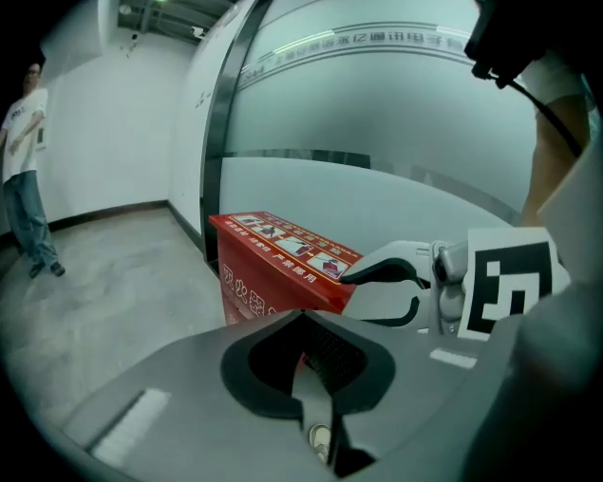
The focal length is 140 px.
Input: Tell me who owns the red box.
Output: I can't tell who owns the red box from the photo.
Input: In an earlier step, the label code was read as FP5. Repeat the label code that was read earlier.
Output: FP5
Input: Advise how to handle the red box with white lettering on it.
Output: Grip it gently by its edges and keep it upright so that it doesn't tip over.
Input: What depth does the camera see the point at [407, 197] at? Report lengths in cm. Number only.
Output: 30.1
Input: Now find how far the box at pixel [281, 259] is from the point at [416, 255]. Report lengths in cm. Number only.
Output: 18.6
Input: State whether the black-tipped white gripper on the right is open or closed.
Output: It is open.
Input: Figure out whether the box at pixel [281, 259] or the point at [416, 255] is nearer the camera.
Output: point at [416, 255]
